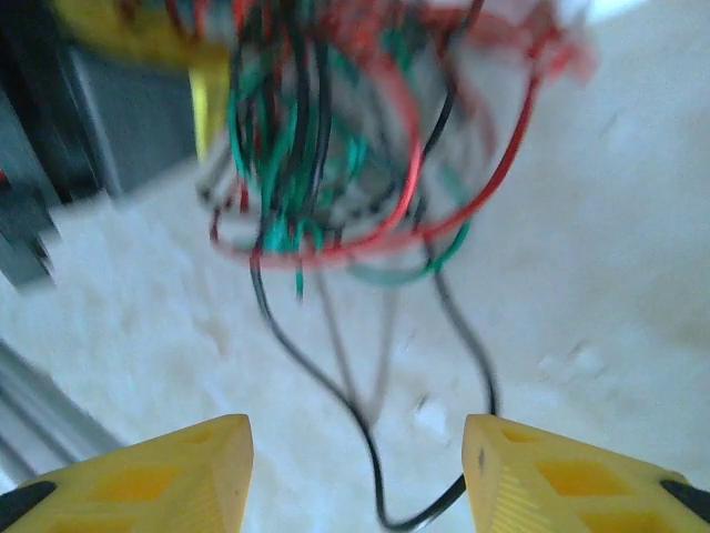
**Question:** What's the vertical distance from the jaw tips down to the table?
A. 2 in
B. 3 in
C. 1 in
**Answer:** B

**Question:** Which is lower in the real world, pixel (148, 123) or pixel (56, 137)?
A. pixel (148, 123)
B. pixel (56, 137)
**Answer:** A

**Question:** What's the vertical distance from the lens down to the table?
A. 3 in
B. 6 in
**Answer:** B

